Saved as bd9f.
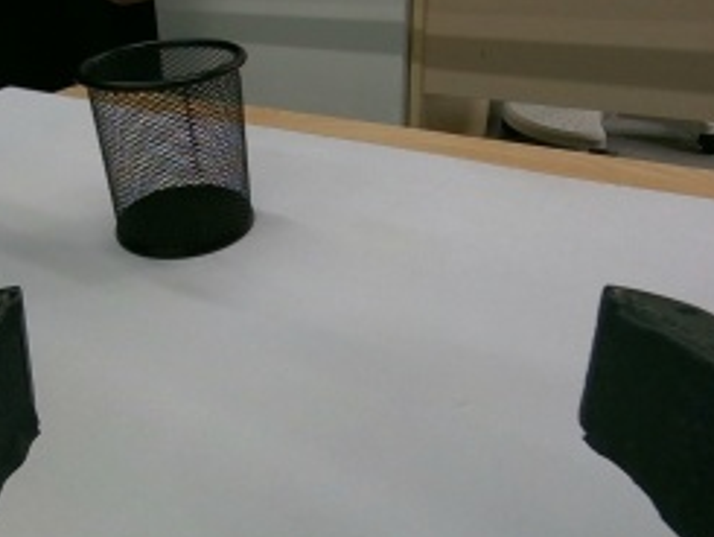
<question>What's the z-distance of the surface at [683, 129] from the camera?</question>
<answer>205.7 cm</answer>
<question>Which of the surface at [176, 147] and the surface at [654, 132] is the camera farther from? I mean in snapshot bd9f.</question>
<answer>the surface at [654, 132]</answer>
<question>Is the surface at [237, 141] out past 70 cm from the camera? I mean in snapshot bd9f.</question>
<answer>no</answer>
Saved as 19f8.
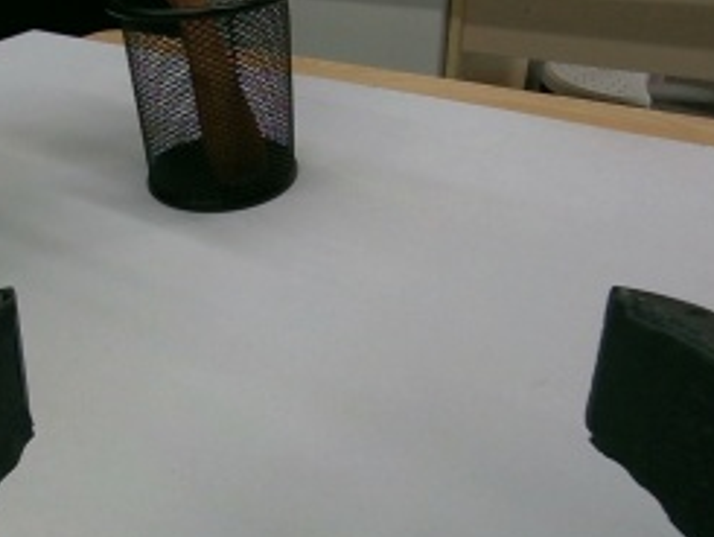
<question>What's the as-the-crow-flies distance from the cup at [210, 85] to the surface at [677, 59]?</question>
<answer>128.9 cm</answer>
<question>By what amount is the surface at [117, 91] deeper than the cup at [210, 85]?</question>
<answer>18.6 cm</answer>
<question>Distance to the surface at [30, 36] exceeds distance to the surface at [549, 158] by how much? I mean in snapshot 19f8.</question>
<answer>24.8 cm</answer>
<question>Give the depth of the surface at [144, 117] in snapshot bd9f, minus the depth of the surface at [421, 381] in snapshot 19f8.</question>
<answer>7.2 cm</answer>
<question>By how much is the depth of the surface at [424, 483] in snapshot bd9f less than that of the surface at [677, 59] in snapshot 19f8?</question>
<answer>111.7 cm</answer>
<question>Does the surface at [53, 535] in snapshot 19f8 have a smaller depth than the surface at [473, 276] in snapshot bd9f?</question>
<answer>yes</answer>
